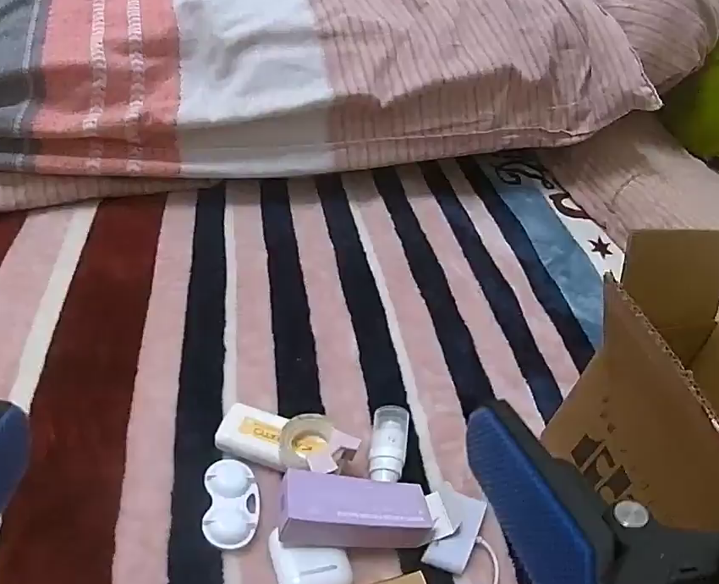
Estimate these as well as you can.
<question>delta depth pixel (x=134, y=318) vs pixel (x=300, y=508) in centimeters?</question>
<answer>about 12.5 centimetres</answer>
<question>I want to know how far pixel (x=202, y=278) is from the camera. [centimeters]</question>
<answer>about 44.4 centimetres</answer>
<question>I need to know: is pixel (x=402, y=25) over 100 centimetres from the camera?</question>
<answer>no</answer>
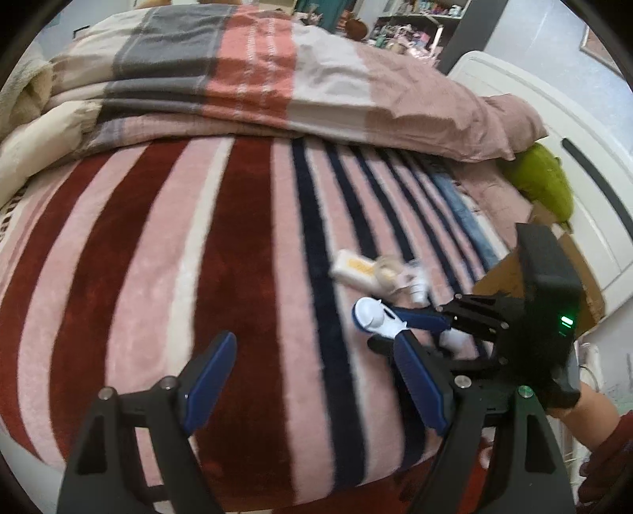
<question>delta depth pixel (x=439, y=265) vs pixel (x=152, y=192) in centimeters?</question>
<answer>about 8.5 centimetres</answer>
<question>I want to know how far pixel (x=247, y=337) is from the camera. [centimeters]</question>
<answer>about 19.2 centimetres</answer>
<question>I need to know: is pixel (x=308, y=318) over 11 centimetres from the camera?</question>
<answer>yes</answer>
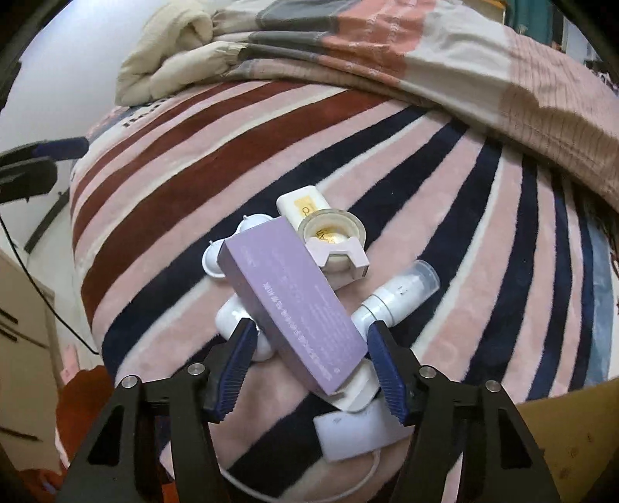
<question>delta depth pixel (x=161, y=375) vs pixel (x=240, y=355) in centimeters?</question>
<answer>about 3.4 centimetres</answer>
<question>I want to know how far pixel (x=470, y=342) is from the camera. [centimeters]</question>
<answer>about 12.3 centimetres</answer>
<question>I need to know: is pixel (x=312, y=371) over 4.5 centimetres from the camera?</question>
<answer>yes</answer>
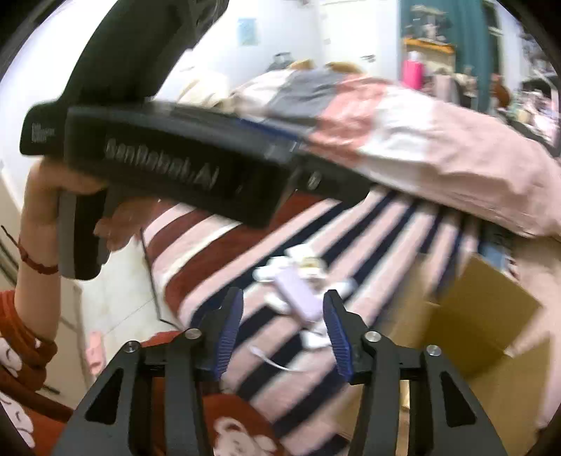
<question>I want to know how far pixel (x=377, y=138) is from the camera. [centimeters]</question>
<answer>about 47.1 centimetres</answer>
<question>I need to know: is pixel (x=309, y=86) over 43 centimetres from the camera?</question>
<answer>yes</answer>
